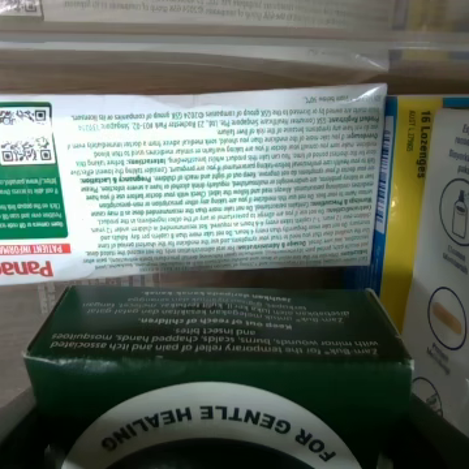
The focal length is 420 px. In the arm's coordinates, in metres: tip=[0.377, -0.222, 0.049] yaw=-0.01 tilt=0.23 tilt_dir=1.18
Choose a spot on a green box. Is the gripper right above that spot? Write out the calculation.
Green box: pixel (216, 377)
Where the gripper would land: (217, 385)
Gap right in the picture ≈ -0.002 m
Gap up in the picture ≈ 0.019 m
Picture right, in the arm's axes = (cos(yaw), sin(yaw)) = (cos(-0.01), sin(-0.01)) = (1.000, -0.010)
Picture up, in the arm's axes = (-sin(yaw), cos(yaw)) = (0.010, 1.000)
Move = gap right × picture right + gap up × picture up = -0.002 × (1.000, -0.010) + 0.019 × (0.010, 1.000) = (-0.002, 0.019) m
New position = tip + move = (0.377, -0.222) + (-0.002, 0.019) = (0.375, -0.203) m
Length of the move = √((-0.002)² + 0.019²) = 0.019 m
Lined up (within 0.02 m)? 0.019 < 0.02, so yes
